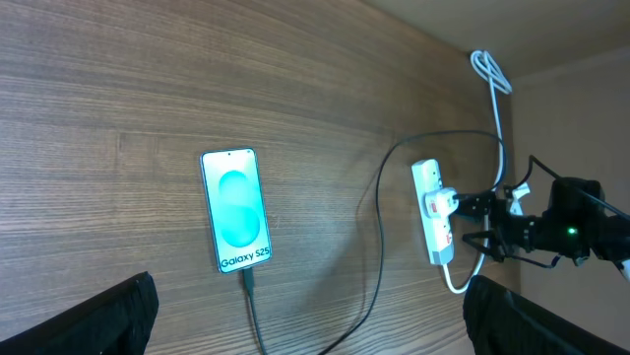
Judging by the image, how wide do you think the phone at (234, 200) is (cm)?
6.8 cm
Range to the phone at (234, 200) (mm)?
385 mm
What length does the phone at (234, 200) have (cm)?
14.2 cm
